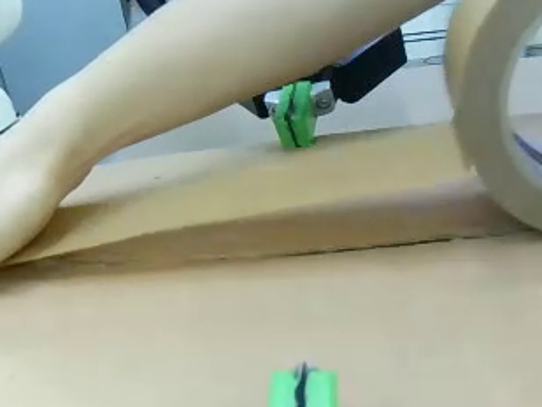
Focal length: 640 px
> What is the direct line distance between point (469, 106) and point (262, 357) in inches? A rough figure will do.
4 in
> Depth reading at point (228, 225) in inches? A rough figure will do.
10 in
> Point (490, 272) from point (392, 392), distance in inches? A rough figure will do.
3 in
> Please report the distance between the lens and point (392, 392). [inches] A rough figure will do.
7 in
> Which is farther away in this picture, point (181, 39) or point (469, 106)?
point (181, 39)
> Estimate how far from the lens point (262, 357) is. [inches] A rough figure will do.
8 in
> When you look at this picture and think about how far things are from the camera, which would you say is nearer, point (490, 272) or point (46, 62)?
point (490, 272)
